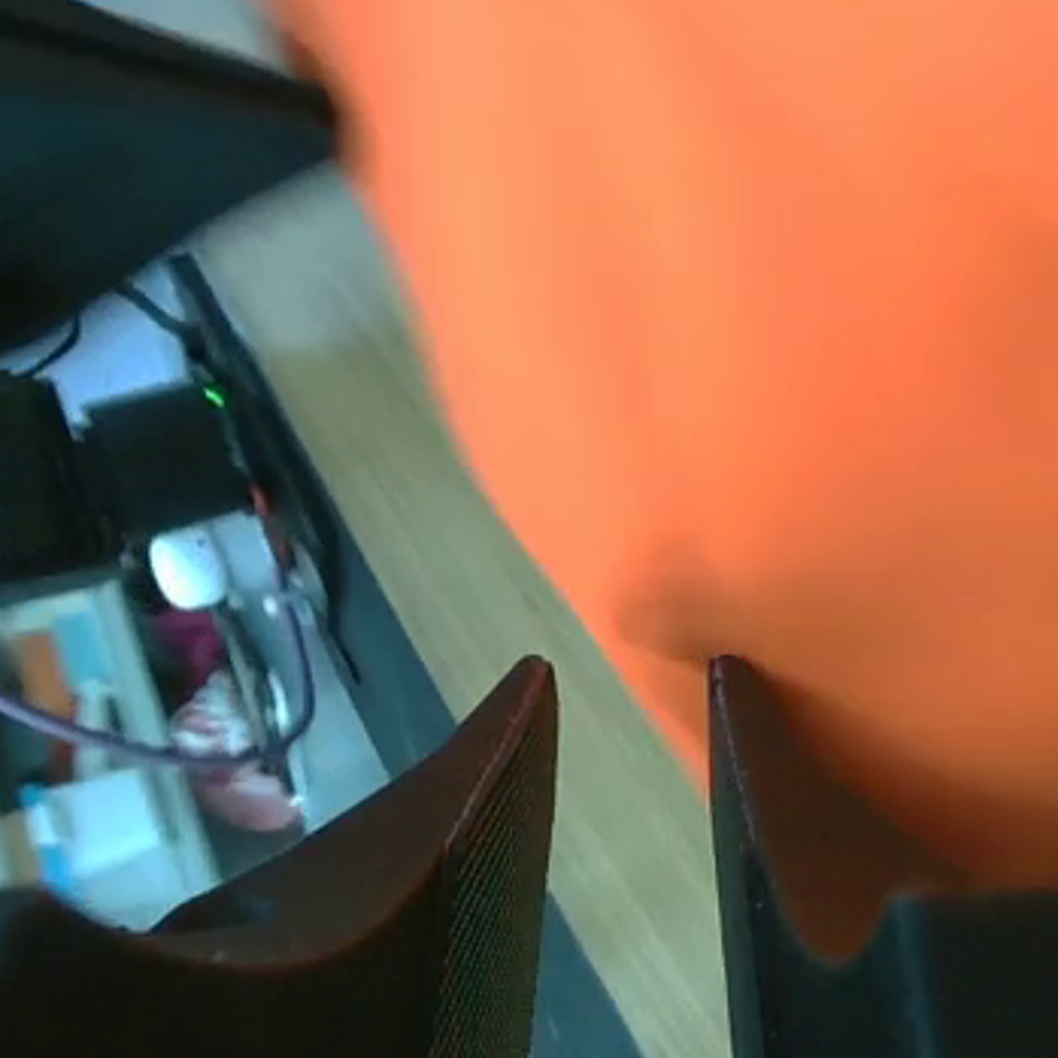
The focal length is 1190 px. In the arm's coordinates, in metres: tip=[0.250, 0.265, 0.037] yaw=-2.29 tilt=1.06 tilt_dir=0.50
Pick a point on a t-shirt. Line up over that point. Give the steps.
T-shirt: pixel (1014, 250)
Going straight down, the gripper lands at: (717, 644)
Offset right in the image ~ 0.034 m
Offset up in the image ~ 0.062 m
Image right, in the arm's axes = (cos(yaw), sin(yaw)) = (cos(-2.29), sin(-2.29)) = (-0.659, -0.752)
Image up, in the arm's axes = (-sin(yaw), cos(yaw)) = (0.752, -0.659)
Move = offset right * image right + offset up * image up = 0.034 * (-0.659, -0.752) + 0.062 * (0.752, -0.659) = (0.024, -0.066) m
New position = tip + move = (0.250, 0.265) + (0.024, -0.066) = (0.274, 0.199) m
Length of the move = sqrt(0.024**2 + (-0.066)**2) = 0.070 m
Lined up to begin with (within 0.02 m)? 0.070 >= 0.02, so no
